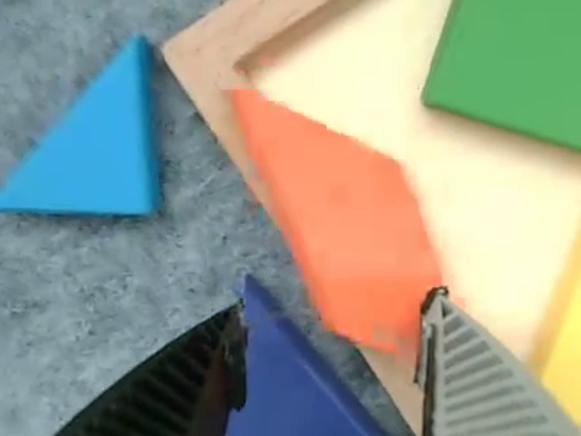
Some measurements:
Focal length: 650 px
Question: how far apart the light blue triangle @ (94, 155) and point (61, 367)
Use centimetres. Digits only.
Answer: 5.6

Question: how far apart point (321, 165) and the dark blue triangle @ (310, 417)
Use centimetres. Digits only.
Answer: 5.8

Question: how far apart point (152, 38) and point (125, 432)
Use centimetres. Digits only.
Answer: 7.5

